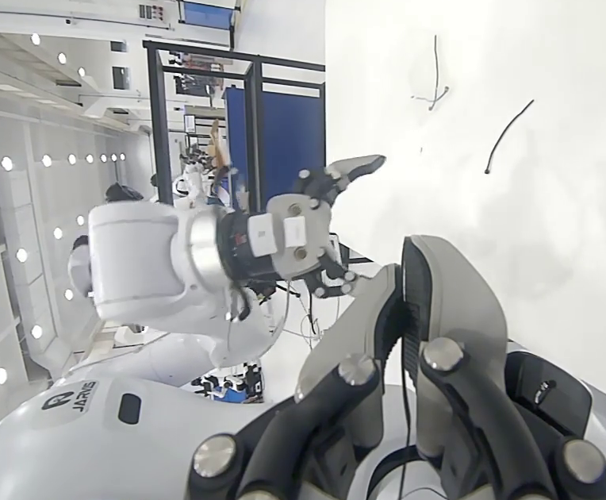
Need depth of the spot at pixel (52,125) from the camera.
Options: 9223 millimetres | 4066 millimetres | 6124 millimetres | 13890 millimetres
6124 millimetres

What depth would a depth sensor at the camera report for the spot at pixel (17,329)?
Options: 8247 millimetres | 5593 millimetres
5593 millimetres

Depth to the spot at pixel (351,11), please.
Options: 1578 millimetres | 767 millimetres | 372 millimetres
767 millimetres

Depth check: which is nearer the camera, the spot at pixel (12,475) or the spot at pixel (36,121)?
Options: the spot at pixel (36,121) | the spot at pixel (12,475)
the spot at pixel (12,475)

